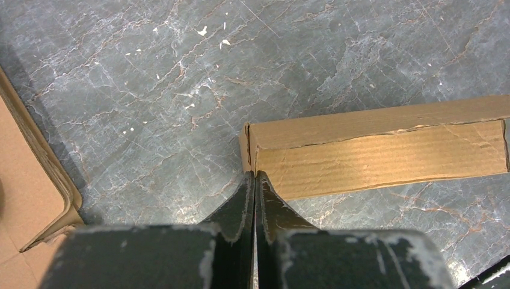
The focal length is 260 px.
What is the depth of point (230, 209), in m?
0.091
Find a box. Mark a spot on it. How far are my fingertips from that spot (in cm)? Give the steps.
Where the fingertips would meet: pixel (255, 178), depth ~ 14.9 cm
Box: pixel (342, 153), depth ~ 16.5 cm
Ahead = object depth - fingertip depth = 16.5 - 14.9 = 1.6 cm
Right of the fingertips ~ 5.5 cm
Down from the fingertips ~ -1.4 cm
Distance = sqrt(ahead**2 + right**2 + down**2) = sqrt(1.6**2 + 5.5**2 + (-1.4)**2) = 5.9 cm
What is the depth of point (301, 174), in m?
0.163
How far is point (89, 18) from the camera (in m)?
0.249
